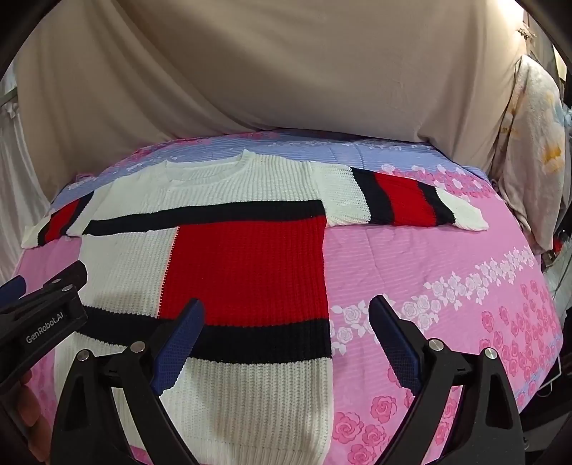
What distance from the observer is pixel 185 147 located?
0.56m

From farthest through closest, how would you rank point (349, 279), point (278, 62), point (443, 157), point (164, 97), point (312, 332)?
point (443, 157) > point (164, 97) > point (278, 62) > point (349, 279) > point (312, 332)

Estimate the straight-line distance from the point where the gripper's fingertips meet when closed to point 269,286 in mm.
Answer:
152

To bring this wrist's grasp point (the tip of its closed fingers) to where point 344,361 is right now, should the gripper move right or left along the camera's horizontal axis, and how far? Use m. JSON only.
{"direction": "right", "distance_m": 0.066}

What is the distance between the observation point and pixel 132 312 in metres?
0.24

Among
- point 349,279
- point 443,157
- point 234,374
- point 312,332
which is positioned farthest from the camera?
point 443,157

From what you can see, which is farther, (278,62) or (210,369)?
(278,62)

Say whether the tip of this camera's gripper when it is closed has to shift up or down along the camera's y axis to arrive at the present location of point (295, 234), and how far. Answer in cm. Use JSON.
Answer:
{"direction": "up", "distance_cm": 4.6}

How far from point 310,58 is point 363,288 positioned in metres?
0.46

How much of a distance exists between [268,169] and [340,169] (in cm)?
15.3

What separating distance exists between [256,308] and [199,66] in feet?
1.76

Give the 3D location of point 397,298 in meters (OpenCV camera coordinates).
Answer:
(0.154, 0.080, 0.276)

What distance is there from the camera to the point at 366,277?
29.9 cm

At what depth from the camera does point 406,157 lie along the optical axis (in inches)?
20.22

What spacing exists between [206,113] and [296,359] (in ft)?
2.00

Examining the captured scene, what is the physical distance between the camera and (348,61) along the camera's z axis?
1.134ft

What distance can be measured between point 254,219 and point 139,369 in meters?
0.31

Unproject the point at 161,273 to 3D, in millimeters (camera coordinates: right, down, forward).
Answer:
(-183, 48, 281)

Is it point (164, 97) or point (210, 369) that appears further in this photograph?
point (164, 97)

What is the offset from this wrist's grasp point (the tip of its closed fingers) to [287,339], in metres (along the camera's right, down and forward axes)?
(-0.001, 0.077, 0.106)

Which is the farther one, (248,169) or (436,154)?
(436,154)

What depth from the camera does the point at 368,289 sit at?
0.942 ft

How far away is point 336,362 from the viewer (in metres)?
0.23

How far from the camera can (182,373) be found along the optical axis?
0.671 ft

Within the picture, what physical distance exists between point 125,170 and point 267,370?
0.60 metres

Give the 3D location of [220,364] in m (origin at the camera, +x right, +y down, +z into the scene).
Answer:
(-0.076, 0.141, 0.215)

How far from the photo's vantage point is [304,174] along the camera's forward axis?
428mm
